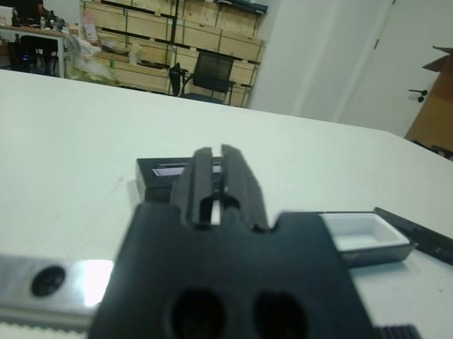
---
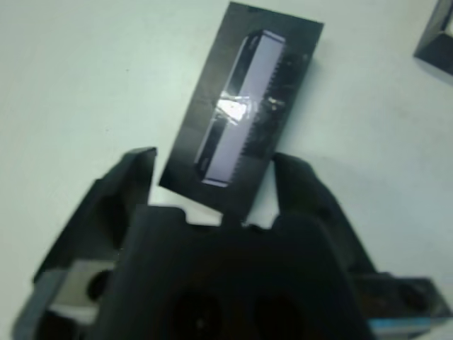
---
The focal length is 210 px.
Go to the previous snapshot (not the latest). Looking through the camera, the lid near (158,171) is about 0.202 m away.
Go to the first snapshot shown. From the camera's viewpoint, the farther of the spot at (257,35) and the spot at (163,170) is the spot at (257,35).
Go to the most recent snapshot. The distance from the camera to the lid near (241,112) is 0.111 m.
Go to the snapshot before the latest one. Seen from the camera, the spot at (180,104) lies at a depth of 0.559 m.
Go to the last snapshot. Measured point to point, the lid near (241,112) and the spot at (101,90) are 0.111 m apart.
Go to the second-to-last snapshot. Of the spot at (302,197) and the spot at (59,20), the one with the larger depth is the spot at (59,20).
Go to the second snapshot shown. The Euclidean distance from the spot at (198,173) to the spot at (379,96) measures 0.117 m.
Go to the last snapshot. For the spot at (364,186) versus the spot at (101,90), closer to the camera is the spot at (364,186).
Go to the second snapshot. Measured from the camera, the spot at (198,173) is 0.113 m away.
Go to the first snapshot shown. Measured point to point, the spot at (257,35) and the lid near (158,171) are 3.055 m apart.
